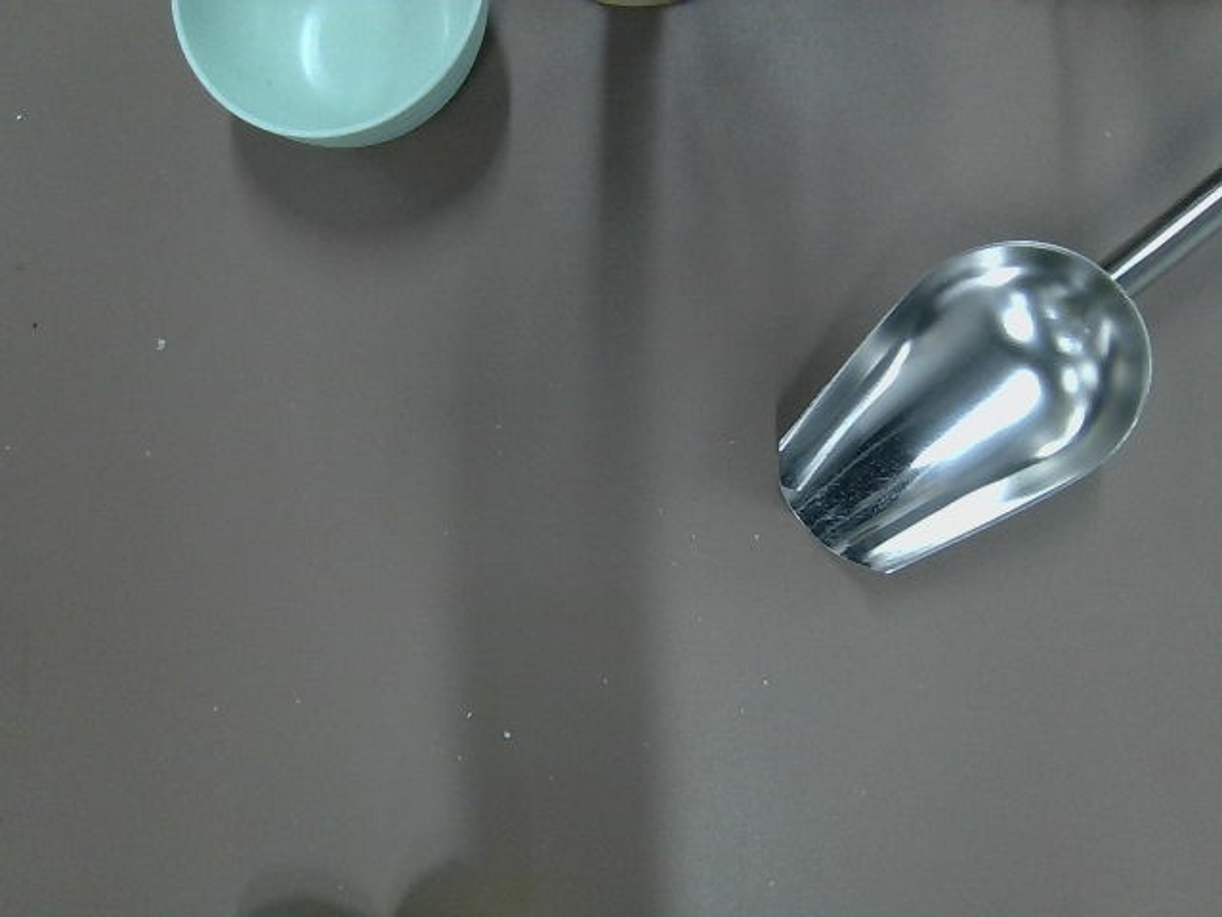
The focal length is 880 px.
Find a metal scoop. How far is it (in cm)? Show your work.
Pixel: (999, 383)
Endpoints: (963, 255), (1076, 480)
Apparent span = √((1076 - 963)² + (480 - 255)²) = 252 px
Physical span ≈ 9.7 cm
Distance = focal length × physical span / apparent span = 880 × 9.7 / 252 = 33.9 cm
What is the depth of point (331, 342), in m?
0.41
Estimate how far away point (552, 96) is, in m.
0.40
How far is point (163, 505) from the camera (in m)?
0.42
